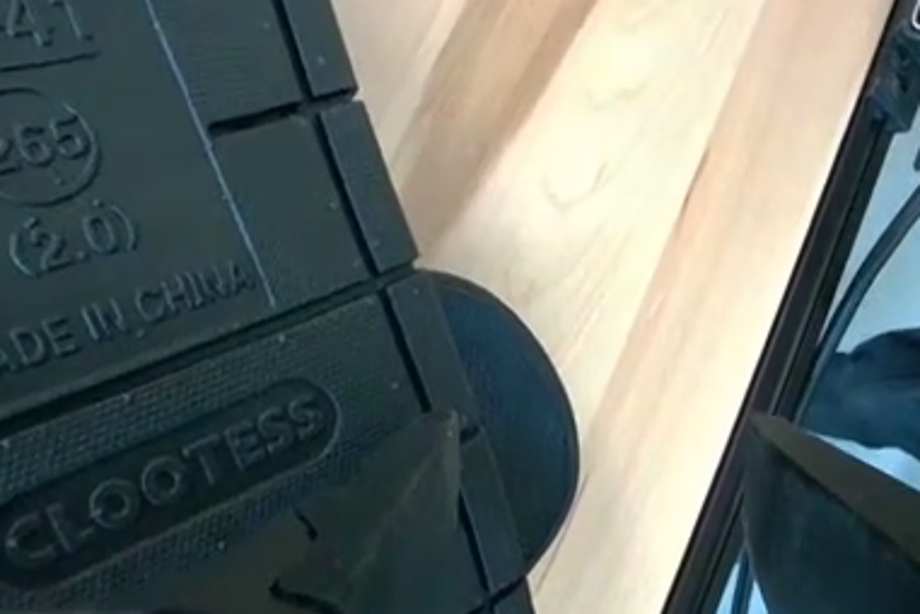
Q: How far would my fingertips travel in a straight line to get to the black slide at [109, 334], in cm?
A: 6.8 centimeters
